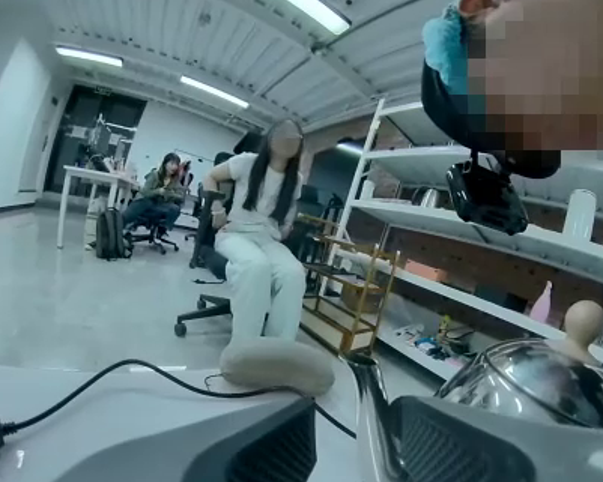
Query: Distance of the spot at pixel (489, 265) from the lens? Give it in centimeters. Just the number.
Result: 129.9
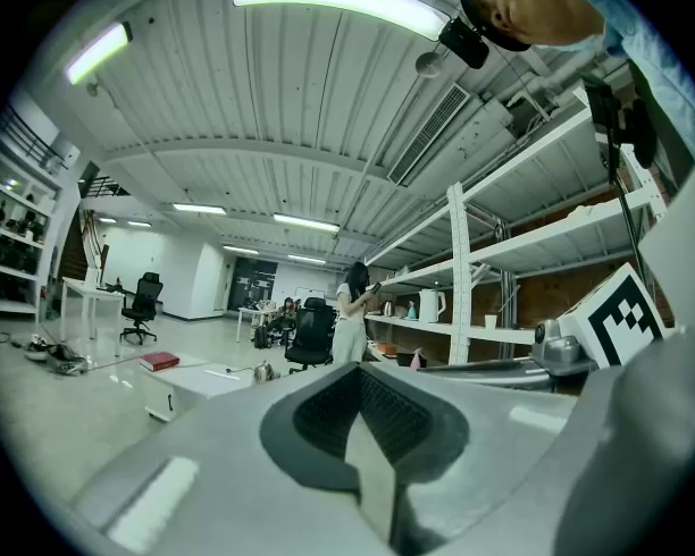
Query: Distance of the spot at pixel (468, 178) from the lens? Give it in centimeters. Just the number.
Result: 136.2
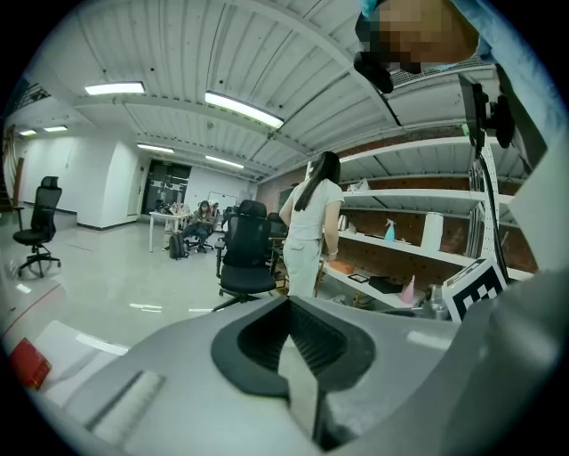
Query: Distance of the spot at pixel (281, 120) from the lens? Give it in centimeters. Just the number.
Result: 162.7
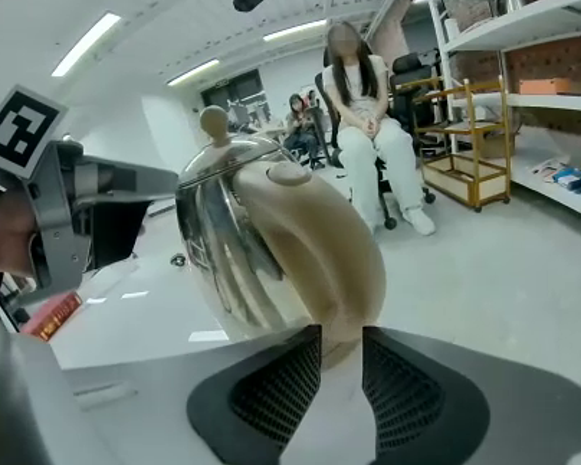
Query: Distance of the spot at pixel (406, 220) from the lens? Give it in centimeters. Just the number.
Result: 111.5
